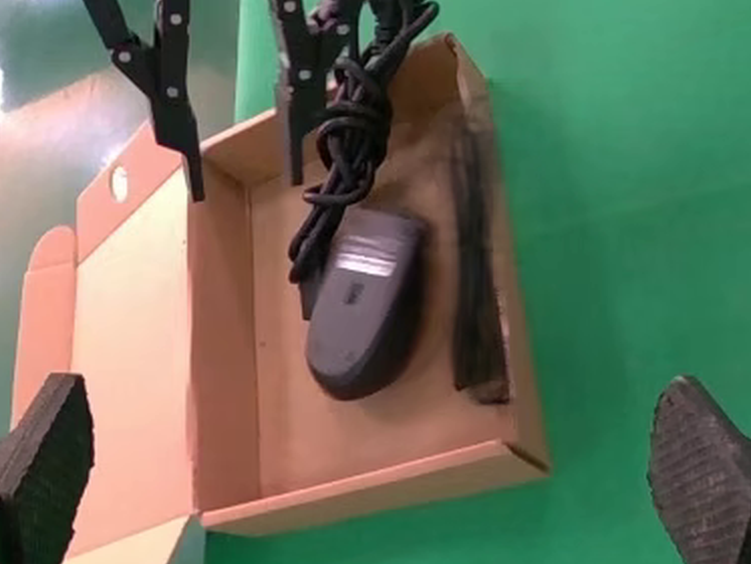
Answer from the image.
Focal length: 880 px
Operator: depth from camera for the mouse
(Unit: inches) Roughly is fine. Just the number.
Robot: 18
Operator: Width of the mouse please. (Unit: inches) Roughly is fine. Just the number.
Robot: 2
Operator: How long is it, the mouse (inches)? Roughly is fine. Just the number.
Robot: 4
